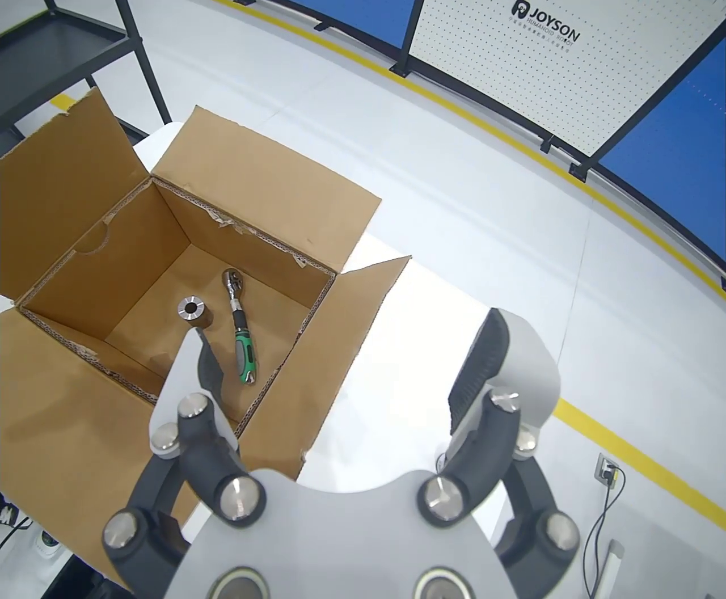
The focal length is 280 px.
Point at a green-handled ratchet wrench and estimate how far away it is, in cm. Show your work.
Pixel: (241, 334)
Edges: (232, 270), (250, 383)
Apparent size = √((250 - 232)² + (383 - 270)²) = 114 px
Real size ≈ 18.8 cm
Distance from the camera = focal length × real size / apparent size = 280 × 18.8 / 114 = 46.2 cm
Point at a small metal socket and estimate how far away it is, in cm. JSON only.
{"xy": [194, 312], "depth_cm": 40.7}
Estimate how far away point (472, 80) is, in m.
1.825
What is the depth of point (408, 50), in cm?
186.5
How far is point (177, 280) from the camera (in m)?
0.462
